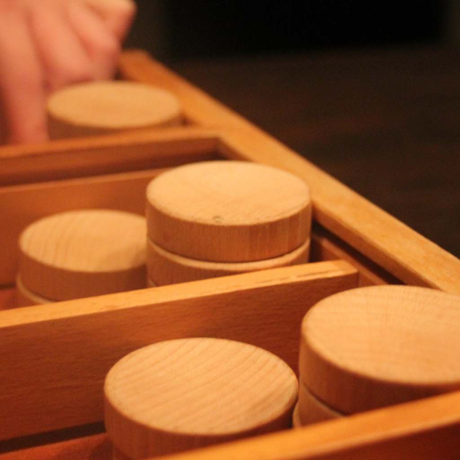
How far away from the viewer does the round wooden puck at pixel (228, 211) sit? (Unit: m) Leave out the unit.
0.330
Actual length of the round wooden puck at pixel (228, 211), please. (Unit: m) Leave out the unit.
0.052
